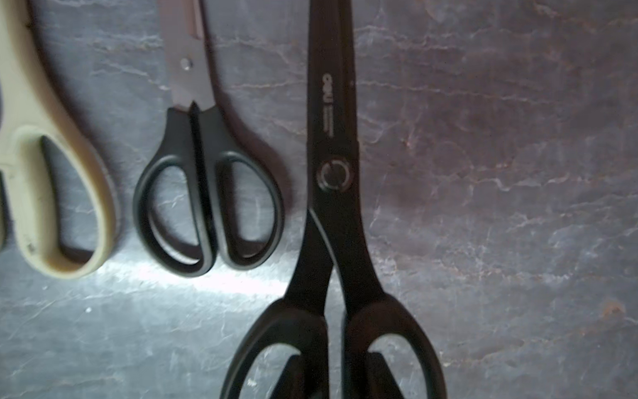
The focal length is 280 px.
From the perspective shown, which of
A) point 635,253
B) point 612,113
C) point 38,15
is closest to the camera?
point 38,15

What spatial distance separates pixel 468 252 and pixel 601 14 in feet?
0.435

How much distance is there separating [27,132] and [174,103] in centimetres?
5.7

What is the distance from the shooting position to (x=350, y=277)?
80mm

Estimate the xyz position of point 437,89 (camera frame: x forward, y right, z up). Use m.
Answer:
(0.141, 0.060, 0.052)

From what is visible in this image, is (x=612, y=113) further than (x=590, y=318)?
No

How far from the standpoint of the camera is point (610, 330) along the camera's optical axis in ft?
0.621

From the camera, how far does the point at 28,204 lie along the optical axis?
0.127m

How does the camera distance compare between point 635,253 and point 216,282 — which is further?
point 635,253

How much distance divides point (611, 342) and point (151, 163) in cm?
32.0

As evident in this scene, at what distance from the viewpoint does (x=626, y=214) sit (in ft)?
0.553

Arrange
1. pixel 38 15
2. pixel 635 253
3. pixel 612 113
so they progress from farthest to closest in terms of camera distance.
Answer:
pixel 635 253 → pixel 612 113 → pixel 38 15

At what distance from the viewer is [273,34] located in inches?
5.11

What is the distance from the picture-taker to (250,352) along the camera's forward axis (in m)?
0.081

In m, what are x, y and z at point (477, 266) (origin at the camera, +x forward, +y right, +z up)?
(0.166, 0.099, -0.039)

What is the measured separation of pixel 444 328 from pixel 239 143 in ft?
0.531

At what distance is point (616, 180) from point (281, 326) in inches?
8.47

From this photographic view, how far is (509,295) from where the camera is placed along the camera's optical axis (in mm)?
173

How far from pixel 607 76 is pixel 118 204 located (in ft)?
0.863

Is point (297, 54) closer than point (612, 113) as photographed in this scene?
Yes

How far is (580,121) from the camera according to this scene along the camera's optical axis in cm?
15.2

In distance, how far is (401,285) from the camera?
164mm

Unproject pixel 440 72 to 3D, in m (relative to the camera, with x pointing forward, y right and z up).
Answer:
(0.139, 0.061, 0.059)
